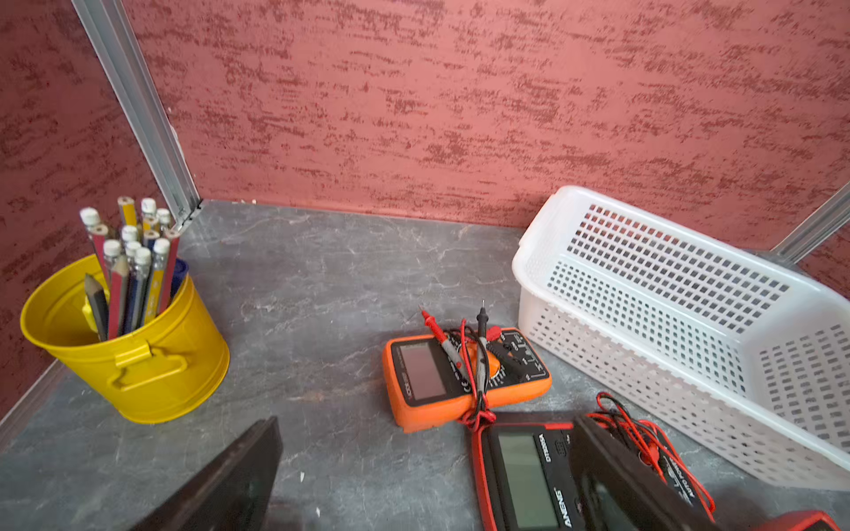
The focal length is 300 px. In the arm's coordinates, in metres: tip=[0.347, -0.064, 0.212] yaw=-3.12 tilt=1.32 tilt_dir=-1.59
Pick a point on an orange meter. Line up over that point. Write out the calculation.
Orange meter: pixel (459, 379)
Where the gripper would land: below the picture
Gap right in the picture ≈ 0.058 m
Gap up in the picture ≈ 0.107 m
Picture right, in the arm's axes = (cos(yaw), sin(yaw)) = (cos(-3.12), sin(-3.12)) = (-1.000, -0.022)
Picture up, in the arm's axes = (-sin(yaw), cos(yaw)) = (0.022, -1.000)
Move = gap right × picture right + gap up × picture up = 0.058 × (-1.000, -0.022) + 0.107 × (0.022, -1.000) = (-0.056, -0.108) m
Goal = tip + move = (0.347, -0.064) + (-0.056, -0.108) = (0.291, -0.172) m
Length of the move = √((-0.056)² + (-0.108)²) = 0.122 m
Lined up to begin with (within 0.02 m)? 0.122 ≥ 0.02, so no
